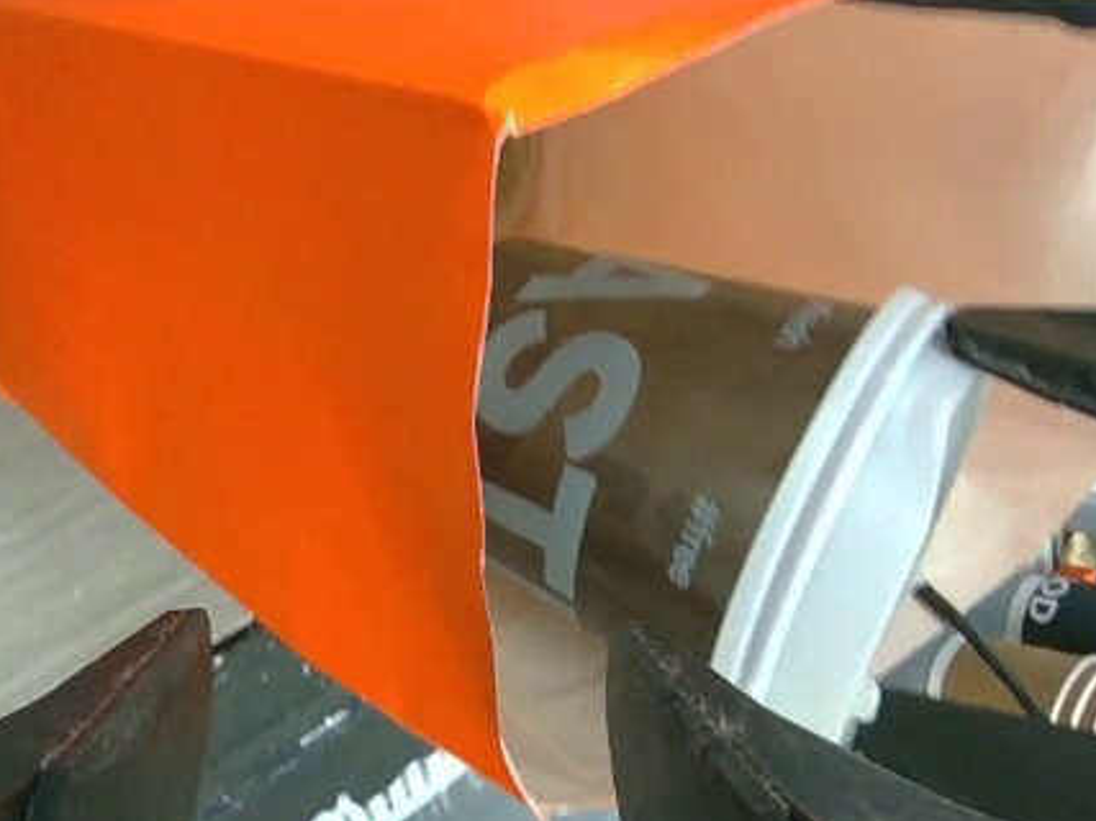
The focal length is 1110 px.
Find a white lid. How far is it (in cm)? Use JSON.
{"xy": [843, 537], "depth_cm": 16.5}
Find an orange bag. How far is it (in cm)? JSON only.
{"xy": [209, 126], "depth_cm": 17.9}
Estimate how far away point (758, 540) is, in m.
0.168
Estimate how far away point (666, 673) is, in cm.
11.4
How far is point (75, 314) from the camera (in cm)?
25.3
